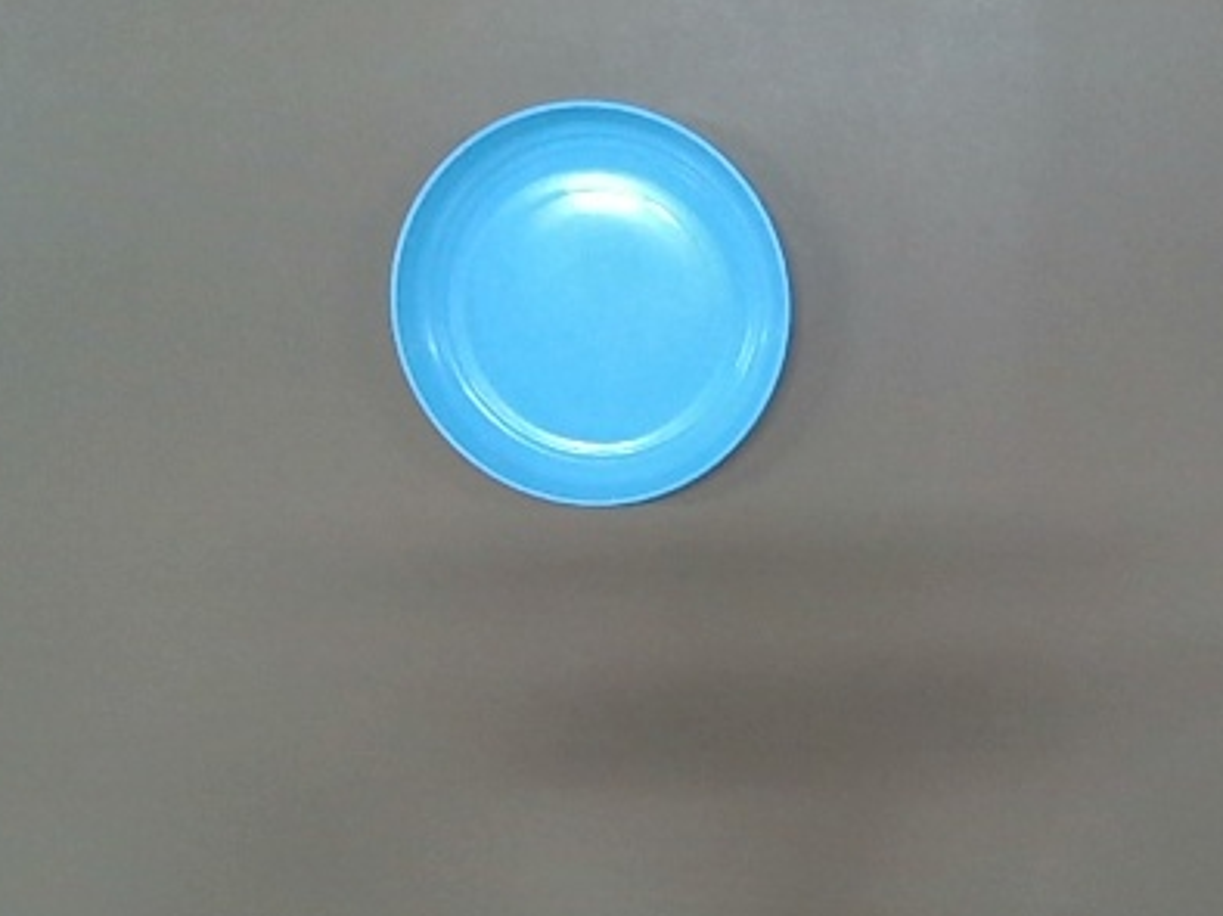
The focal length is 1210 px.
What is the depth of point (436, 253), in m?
0.599
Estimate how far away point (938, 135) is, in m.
0.593
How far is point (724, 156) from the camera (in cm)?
59.8
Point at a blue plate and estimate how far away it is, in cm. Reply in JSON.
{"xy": [591, 305], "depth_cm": 61.0}
